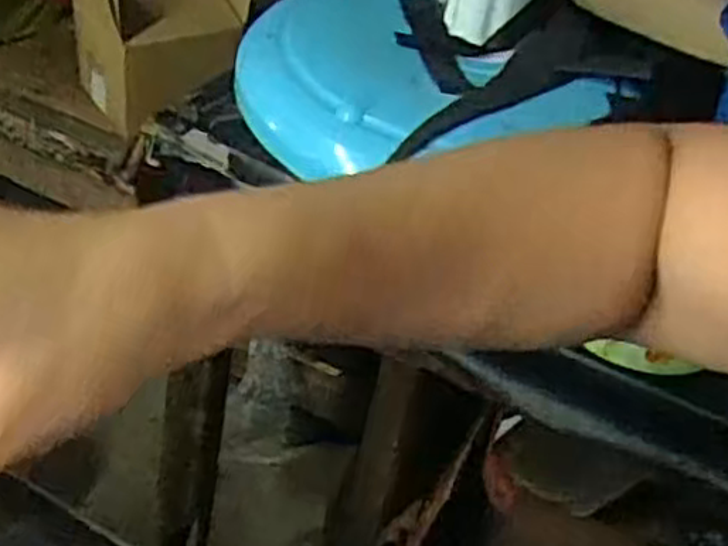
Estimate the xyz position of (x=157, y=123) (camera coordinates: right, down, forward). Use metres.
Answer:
(-0.144, -0.105, 0.636)

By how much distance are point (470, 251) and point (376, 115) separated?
295mm

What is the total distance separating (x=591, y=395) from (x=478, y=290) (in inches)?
9.13

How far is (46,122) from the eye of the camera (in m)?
0.958

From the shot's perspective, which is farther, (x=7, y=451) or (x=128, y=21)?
(x=128, y=21)

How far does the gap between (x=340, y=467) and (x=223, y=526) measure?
165 mm

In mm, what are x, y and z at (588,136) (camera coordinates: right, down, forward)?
(83, -51, 352)

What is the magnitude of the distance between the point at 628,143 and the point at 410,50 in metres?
0.327

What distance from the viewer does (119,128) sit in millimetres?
931

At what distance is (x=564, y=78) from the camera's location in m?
0.639

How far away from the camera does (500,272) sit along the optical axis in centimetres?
31.4

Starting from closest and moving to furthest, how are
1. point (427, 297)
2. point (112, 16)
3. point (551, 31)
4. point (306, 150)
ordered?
point (427, 297) → point (306, 150) → point (551, 31) → point (112, 16)

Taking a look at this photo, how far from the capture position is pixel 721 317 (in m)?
0.322

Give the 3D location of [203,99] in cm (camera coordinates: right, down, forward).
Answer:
(-11.7, -12.6, 66.2)

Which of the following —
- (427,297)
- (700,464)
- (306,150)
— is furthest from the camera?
(306,150)

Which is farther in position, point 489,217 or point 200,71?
point 200,71

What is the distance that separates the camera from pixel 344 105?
1.940ft

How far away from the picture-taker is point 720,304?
317mm

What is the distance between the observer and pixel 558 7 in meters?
0.682

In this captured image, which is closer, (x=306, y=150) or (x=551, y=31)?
(x=306, y=150)

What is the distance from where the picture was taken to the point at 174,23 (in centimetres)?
101.4

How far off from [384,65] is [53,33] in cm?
54.9

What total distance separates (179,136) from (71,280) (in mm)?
418
